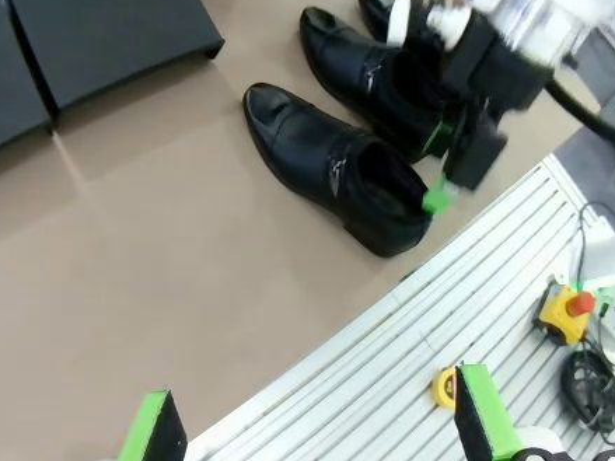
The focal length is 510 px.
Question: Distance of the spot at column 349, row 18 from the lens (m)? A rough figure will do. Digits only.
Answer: 0.75

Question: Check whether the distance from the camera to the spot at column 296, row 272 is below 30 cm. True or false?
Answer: false

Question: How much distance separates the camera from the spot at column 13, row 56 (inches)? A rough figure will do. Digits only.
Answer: 18

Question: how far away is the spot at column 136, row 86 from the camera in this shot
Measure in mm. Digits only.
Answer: 586

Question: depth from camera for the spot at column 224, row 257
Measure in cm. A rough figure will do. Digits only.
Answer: 55

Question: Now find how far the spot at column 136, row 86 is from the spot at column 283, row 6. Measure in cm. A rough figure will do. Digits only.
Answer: 27

